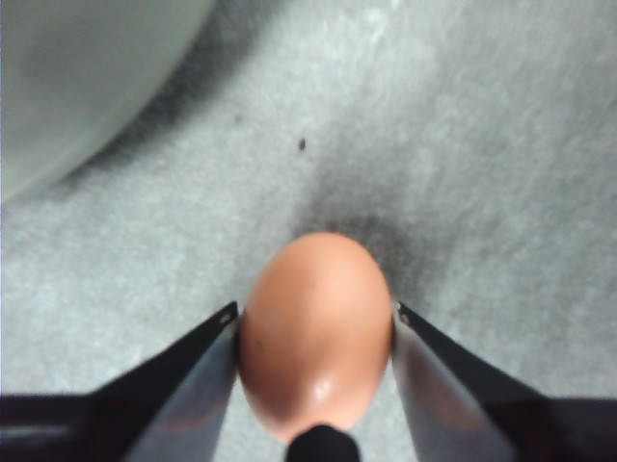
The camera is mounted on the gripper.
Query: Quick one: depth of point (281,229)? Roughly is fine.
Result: Depth: 15cm.
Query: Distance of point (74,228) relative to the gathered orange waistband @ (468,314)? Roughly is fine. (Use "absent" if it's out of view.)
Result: absent
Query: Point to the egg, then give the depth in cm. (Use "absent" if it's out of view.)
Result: (313,328), 10cm
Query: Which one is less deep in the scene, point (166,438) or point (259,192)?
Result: Closer: point (166,438)
